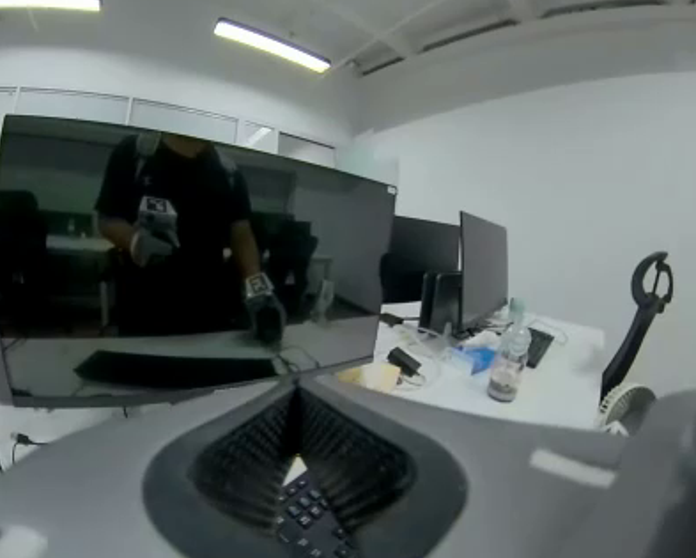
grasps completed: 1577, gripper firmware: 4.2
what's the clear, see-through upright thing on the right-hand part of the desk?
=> It's a transparent plastic bottle.
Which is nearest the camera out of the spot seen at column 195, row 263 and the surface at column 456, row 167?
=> the spot seen at column 195, row 263
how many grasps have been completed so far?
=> 1577 grasps
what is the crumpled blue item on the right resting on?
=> The blue item is resting on the white desk.
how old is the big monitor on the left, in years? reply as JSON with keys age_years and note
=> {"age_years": null, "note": "can't tell the monitor's age from a photo"}
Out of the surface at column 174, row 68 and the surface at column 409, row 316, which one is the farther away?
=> the surface at column 174, row 68
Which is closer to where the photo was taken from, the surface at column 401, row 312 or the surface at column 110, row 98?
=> the surface at column 401, row 312
